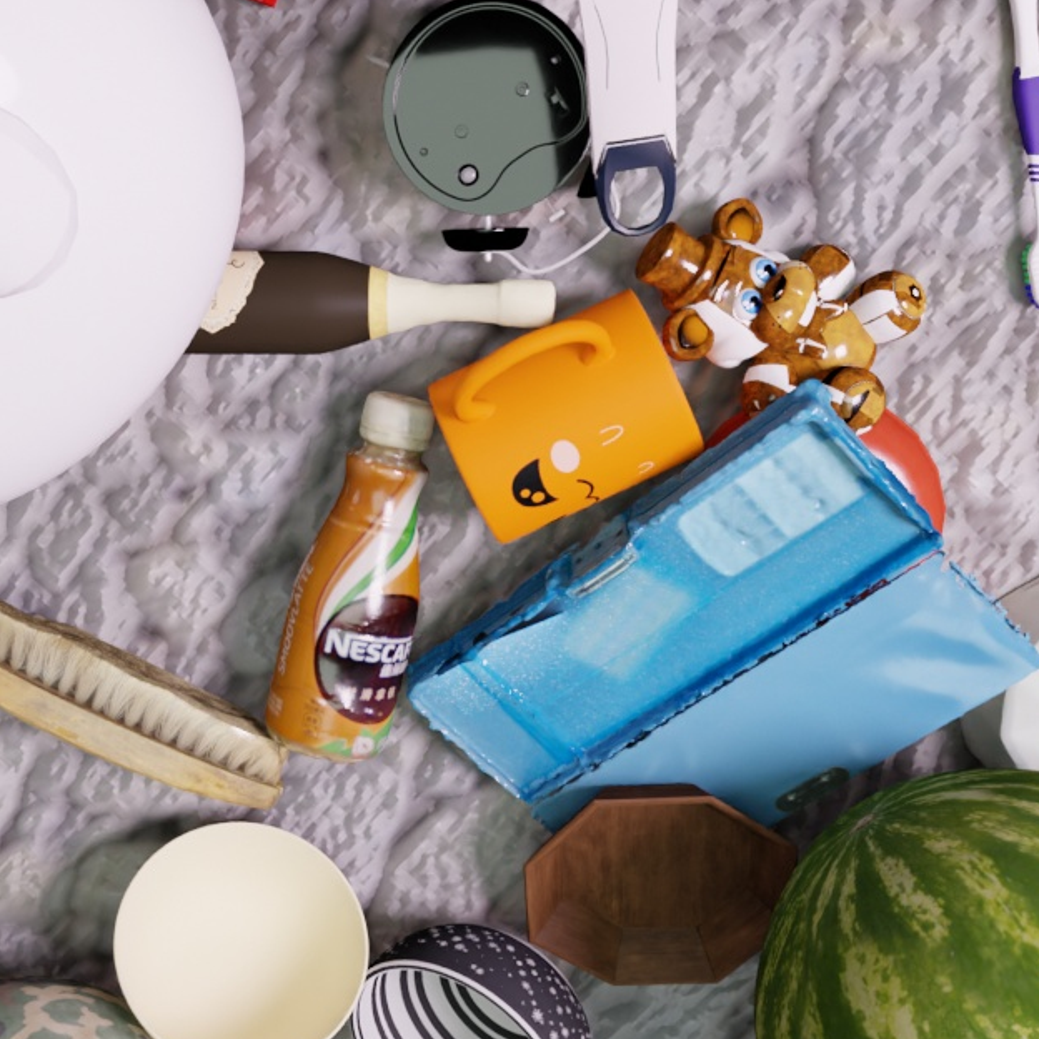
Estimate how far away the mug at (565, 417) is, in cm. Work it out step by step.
Opposite edges: (456, 465), (673, 367)
Physical size ≈ 10.1 cm
Size in pixels = √((673 − 456)² + (465 − 367)²) = 238 px
Focal length ≈ 1530 px
Depth = focal length × physical size ÷ size in pixels = 1530 × 10.1 ÷ 238 = 64.9 cm
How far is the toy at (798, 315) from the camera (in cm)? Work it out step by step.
Opposite edges: (635, 271), (883, 386)
Physical size ≈ 11.7 cm
Size in pixels = √((883 − 635)² + (386 − 271)²) = 273 px
Depth = focal length × physical size ÷ size in pixels = 1530 × 11.7 ÷ 273 = 65.6 cm
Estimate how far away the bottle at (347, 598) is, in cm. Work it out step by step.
Opposite edges: (408, 396), (319, 756)
Physical size ≈ 17.0 cm
Size in pixels = √((408 − 319)² + (756 − 396)²) = 371 px
Depth = focal length × physical size ÷ size in pixels = 1530 × 17.0 ÷ 371 = 70.1 cm
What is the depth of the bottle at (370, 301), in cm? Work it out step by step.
Opposite edges: (213, 301), (556, 301)
Physical size ≈ 15.1 cm
Size in pixels = 556 − 213 = 343 px
Depth = focal length × physical size ÷ size in pixels = 1530 × 15.1 ÷ 343 = 67.4 cm
